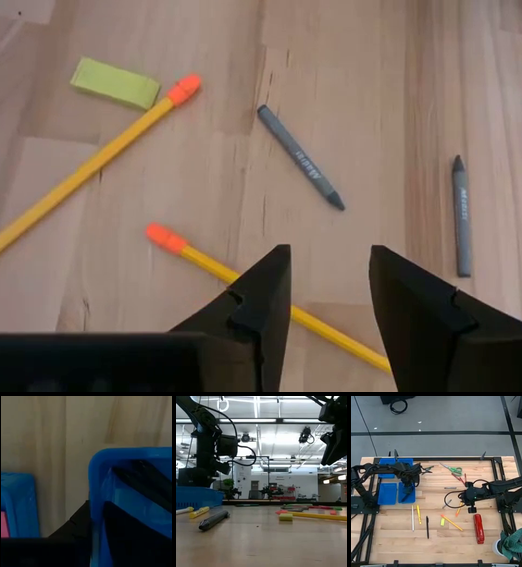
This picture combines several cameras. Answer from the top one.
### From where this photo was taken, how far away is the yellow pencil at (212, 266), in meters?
0.206 m, roughly.

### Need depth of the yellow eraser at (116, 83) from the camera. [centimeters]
About 22.2 cm from the camera.

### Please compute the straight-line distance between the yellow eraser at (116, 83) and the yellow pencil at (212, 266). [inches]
5.2 in

